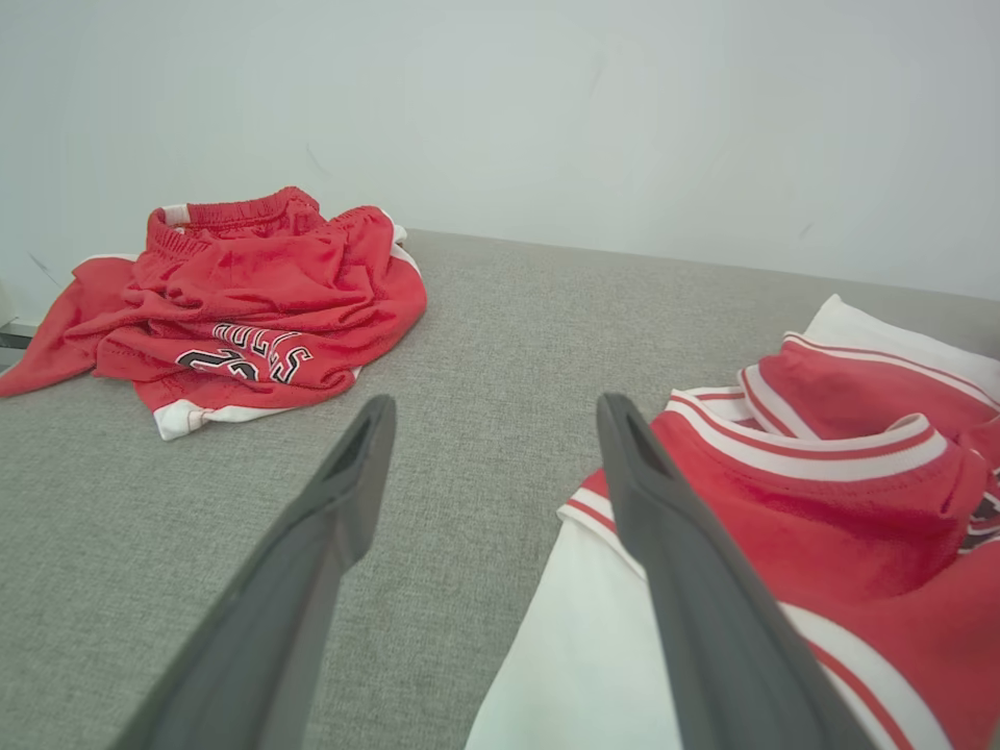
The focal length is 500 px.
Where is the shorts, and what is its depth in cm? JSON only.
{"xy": [240, 307], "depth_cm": 25.3}
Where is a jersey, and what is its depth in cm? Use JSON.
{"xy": [865, 500], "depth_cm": 18.0}
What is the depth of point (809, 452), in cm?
19.8
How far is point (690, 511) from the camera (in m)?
0.074
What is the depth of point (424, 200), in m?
0.591
